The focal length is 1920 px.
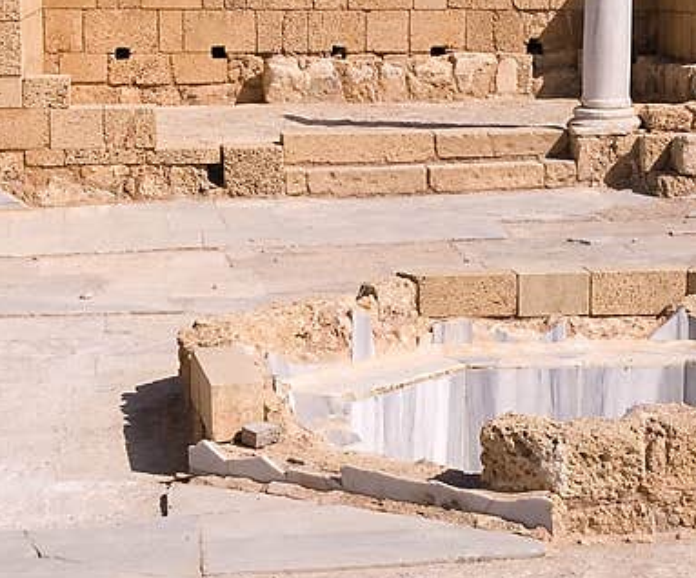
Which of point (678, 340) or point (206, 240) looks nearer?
point (678, 340)

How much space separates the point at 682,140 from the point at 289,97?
13.0 ft

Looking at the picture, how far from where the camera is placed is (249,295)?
1056 cm

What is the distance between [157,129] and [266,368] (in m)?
7.28

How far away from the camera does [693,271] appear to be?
9.17 m

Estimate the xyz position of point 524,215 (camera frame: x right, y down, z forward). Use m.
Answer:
(1.23, -0.51, 13.37)

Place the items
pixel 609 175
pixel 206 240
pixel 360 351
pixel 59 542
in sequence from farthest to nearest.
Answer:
pixel 609 175, pixel 206 240, pixel 360 351, pixel 59 542

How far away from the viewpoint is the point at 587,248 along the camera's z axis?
12049mm

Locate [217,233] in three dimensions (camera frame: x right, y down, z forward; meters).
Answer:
(-0.85, -0.36, 12.69)

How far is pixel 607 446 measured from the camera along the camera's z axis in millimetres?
6207

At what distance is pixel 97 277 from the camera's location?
36.8ft

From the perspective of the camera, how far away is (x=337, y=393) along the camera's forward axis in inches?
313

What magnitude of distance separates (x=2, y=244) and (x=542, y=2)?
6.84 metres

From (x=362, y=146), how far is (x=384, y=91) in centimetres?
260

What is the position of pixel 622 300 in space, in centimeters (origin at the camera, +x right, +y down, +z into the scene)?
(131, 6, 911)

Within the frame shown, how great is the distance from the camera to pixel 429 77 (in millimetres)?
17268

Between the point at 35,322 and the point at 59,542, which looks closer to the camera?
the point at 59,542

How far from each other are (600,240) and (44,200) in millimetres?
4300

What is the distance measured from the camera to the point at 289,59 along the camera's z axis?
17.1 meters

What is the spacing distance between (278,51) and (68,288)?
661cm

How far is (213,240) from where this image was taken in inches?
488

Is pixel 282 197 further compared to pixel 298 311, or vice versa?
pixel 282 197

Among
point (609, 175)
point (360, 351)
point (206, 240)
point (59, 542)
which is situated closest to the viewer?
point (59, 542)
